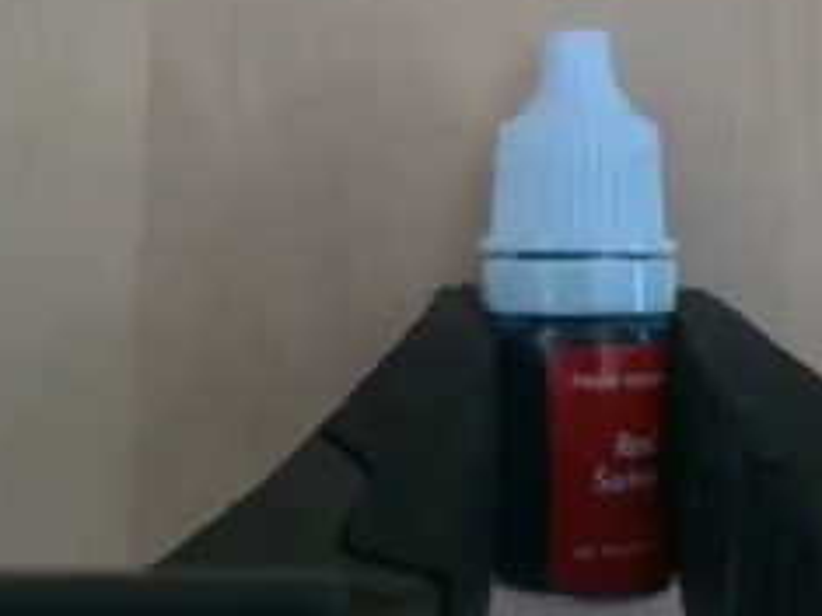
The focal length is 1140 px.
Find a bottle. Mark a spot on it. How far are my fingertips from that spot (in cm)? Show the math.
Where the fingertips would meet: at (571, 380), depth ≈ 10.9 cm
Bottle: at (582, 278), depth ≈ 9.6 cm
Ahead = object depth − fingertip depth = 9.6 − 10.9 = -1.3 cm
Right of the fingertips ≈ 0.0 cm
Down from the fingertips ≈ -1.1 cm
Distance = √(ahead² + right² + down²) = √((-1.3)² + 0.0² + (-1.1)²) = 1.7 cm
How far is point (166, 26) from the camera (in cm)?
10.3
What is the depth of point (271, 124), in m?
0.104
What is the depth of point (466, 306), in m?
0.103
